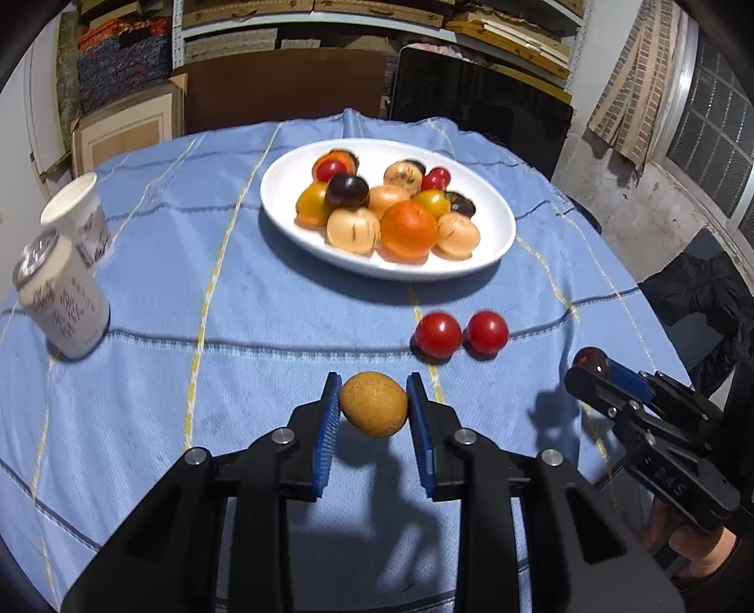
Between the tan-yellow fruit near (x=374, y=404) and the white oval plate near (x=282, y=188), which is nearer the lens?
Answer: The tan-yellow fruit, I think.
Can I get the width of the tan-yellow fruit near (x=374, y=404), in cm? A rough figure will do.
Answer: The tan-yellow fruit near (x=374, y=404): about 3 cm.
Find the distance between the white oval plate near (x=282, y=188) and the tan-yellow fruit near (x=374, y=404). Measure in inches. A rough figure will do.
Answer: It's about 9 in.
